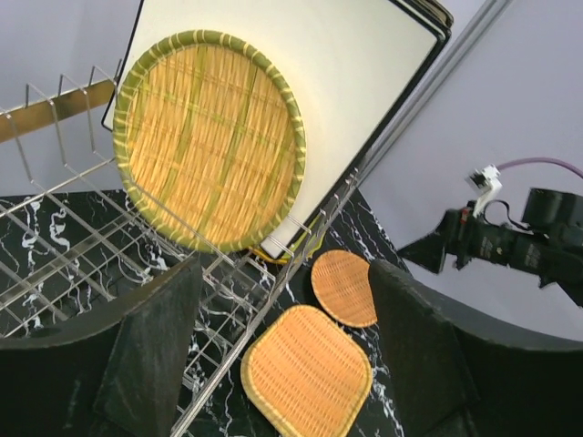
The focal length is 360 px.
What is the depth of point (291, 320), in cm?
63.8
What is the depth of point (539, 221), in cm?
47.2
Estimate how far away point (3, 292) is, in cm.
51.5
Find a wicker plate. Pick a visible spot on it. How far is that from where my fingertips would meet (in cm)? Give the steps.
Where the fingertips would meet: pixel (288, 268), depth: about 14.9 cm
Wicker plate: pixel (209, 138), depth: about 30.0 cm
Ahead = object depth - fingertip depth = 30.0 - 14.9 = 15.1 cm
Right of the fingertips: about -6.8 cm
Down from the fingertips: about -9.0 cm
Total distance = sqrt(ahead^2 + right^2 + down^2) = sqrt(15.1^2 + (-6.8)^2 + (-9.0)^2) = 18.8 cm
